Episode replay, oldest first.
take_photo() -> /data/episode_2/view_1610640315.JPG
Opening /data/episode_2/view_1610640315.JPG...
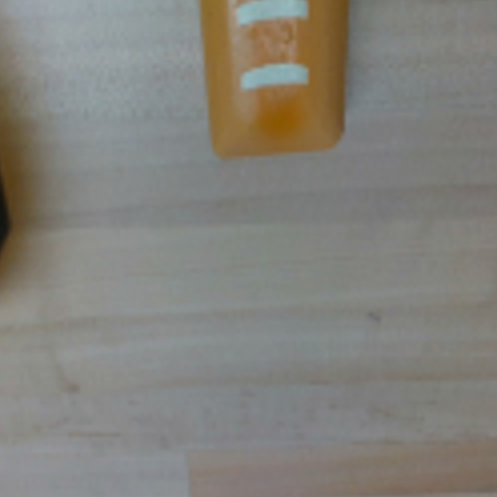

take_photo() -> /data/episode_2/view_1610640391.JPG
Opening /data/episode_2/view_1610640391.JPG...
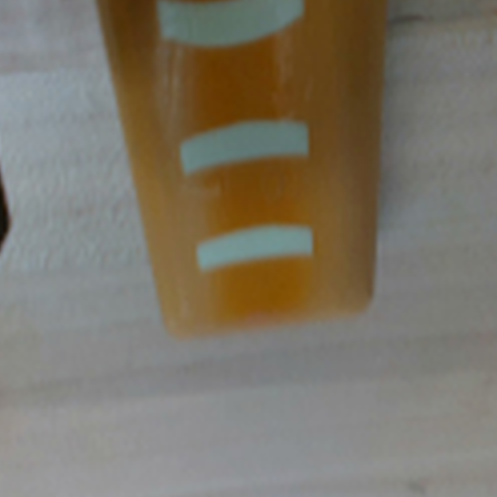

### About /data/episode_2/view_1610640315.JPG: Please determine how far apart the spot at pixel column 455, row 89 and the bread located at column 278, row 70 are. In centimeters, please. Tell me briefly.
Close to 7.3 cm.

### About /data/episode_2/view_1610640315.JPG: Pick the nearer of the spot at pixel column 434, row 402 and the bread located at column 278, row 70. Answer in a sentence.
The bread located at column 278, row 70 is closer to the camera.

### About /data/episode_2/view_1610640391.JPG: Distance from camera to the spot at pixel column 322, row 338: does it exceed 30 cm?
No.

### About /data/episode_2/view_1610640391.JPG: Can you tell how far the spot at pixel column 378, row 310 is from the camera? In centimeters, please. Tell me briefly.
Maybe 12.8 cm.

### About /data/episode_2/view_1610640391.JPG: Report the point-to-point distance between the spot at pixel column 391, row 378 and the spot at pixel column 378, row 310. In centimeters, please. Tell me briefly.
Approximately 1.9 cm.

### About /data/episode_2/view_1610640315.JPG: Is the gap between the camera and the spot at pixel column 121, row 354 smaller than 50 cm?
Yes.

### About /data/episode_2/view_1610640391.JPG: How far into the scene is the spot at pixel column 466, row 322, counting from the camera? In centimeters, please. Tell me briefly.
13.0 cm, roughly.

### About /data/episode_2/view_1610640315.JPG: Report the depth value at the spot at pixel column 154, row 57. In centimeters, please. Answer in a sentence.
The spot at pixel column 154, row 57 sits about 17.8 cm away.

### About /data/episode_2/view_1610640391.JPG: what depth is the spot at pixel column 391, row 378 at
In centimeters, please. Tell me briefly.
Maybe 13.9 cm.

